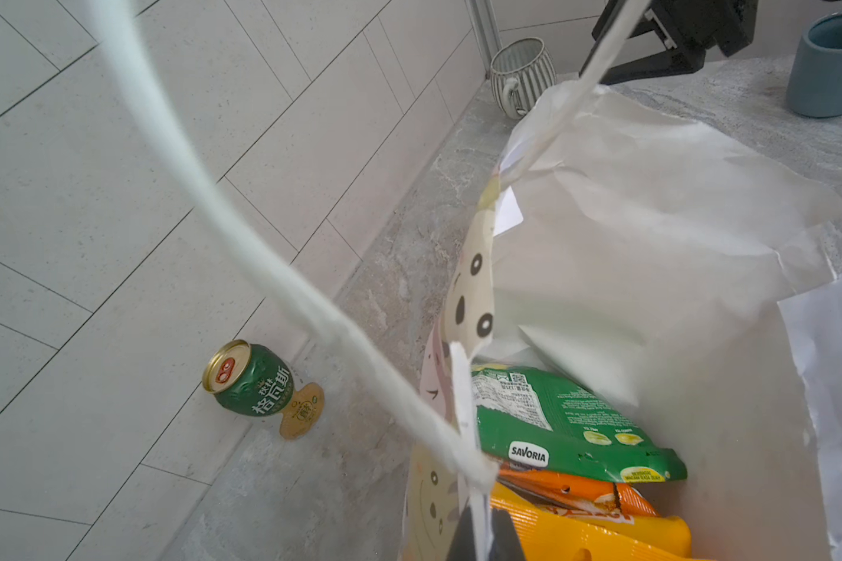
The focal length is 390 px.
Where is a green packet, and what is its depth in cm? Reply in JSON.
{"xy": [546, 425], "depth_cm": 24.4}
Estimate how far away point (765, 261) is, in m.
0.187
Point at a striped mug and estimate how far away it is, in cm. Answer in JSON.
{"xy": [523, 74], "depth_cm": 60.0}
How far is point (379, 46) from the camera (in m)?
0.574
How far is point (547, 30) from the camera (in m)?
0.713
